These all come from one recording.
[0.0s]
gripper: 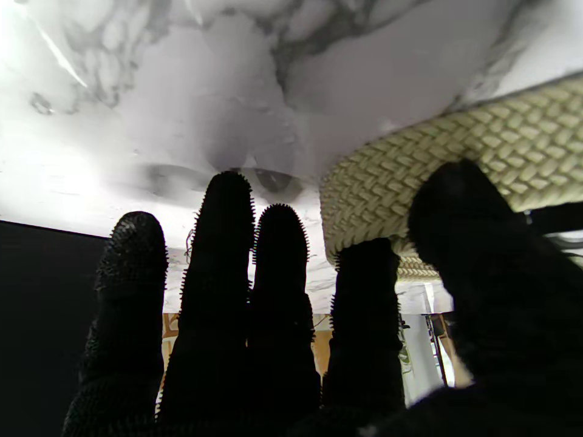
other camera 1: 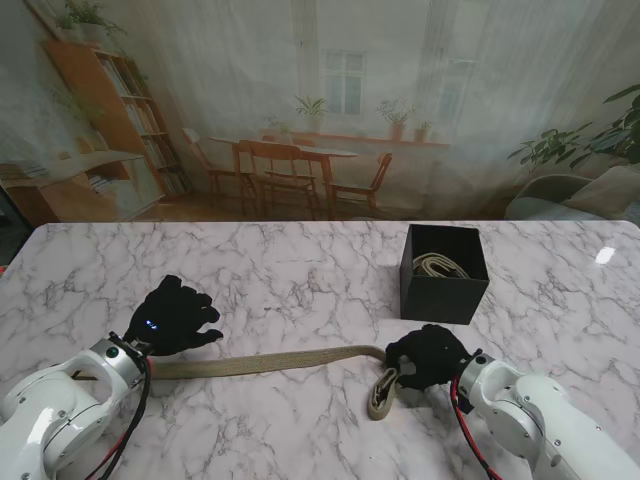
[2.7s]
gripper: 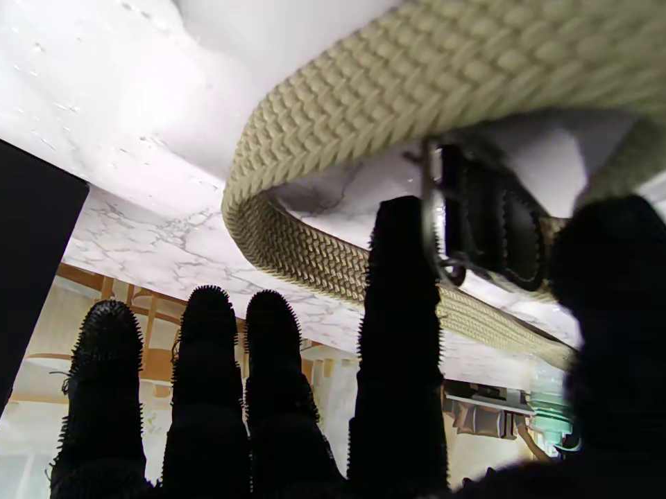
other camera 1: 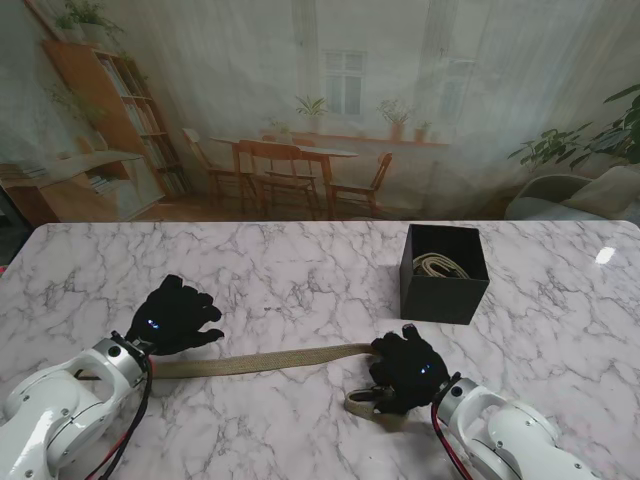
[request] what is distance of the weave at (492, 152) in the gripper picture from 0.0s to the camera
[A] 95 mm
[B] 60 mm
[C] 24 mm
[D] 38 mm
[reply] [A] 95 mm
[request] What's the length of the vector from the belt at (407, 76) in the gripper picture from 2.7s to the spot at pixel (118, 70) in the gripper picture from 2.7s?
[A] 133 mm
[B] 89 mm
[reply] [B] 89 mm
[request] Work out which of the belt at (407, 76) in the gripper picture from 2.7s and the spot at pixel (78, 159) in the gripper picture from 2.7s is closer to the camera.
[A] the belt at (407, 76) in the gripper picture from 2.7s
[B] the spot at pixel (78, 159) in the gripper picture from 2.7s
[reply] [A] the belt at (407, 76) in the gripper picture from 2.7s
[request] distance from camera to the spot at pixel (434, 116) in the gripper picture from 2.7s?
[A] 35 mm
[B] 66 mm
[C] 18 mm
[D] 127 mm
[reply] [B] 66 mm
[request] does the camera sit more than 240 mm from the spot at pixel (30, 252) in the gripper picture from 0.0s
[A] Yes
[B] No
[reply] [B] No
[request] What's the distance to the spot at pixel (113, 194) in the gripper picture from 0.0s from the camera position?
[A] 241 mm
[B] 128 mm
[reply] [B] 128 mm
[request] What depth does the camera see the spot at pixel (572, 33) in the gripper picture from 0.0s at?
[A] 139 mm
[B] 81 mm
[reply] [B] 81 mm
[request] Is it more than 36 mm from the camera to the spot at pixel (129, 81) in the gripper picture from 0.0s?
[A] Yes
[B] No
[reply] [A] Yes
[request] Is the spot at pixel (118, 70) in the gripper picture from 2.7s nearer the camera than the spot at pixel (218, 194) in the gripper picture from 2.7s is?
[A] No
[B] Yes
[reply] [B] Yes
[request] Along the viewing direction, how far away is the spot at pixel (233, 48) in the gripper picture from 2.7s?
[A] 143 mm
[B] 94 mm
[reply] [B] 94 mm
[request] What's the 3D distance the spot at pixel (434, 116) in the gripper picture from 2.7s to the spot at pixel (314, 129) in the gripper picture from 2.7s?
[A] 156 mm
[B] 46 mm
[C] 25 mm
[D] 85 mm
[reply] [C] 25 mm
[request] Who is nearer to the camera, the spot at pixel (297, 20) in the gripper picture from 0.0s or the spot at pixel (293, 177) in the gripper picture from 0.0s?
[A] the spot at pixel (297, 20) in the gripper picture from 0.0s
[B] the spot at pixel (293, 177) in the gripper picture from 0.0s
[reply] [A] the spot at pixel (297, 20) in the gripper picture from 0.0s
